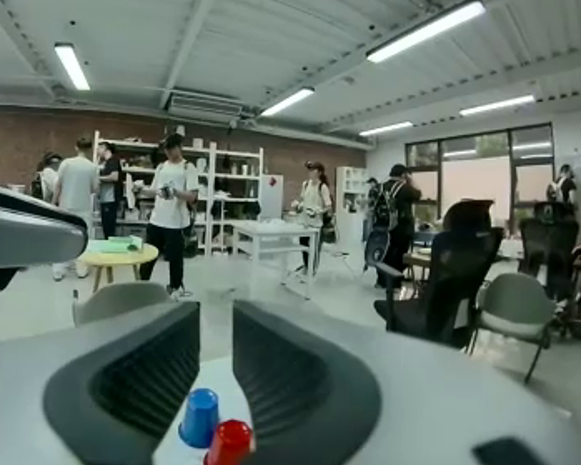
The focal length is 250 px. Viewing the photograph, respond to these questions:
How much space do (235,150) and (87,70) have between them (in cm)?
298.2

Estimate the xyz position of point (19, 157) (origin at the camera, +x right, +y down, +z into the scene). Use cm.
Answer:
(-445.1, -105.2, 246.7)

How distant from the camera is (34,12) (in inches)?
37.44

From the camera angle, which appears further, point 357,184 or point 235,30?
point 357,184

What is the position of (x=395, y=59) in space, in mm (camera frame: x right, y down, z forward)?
(1477, -2090, 2778)

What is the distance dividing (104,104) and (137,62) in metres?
1.441

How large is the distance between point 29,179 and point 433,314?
209.69 inches

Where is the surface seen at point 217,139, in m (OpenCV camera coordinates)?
(-1.336, -1.751, 4.357)

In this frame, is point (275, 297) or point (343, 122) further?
point (343, 122)

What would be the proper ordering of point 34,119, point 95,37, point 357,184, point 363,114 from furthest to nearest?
point 357,184 → point 363,114 → point 34,119 → point 95,37

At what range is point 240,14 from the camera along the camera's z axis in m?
1.802

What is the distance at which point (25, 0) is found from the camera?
0.775 metres

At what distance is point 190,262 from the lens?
375.7cm

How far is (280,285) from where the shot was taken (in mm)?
3314

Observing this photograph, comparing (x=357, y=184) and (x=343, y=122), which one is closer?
(x=343, y=122)

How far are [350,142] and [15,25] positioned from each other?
245.54 inches

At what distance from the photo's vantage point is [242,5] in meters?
1.687

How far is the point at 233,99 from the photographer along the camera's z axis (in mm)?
3936

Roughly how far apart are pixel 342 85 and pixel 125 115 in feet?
12.392

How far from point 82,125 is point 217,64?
2.703m

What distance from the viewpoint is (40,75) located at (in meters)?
1.824

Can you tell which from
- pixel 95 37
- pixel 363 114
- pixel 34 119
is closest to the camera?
pixel 95 37

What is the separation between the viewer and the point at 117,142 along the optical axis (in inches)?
122.02
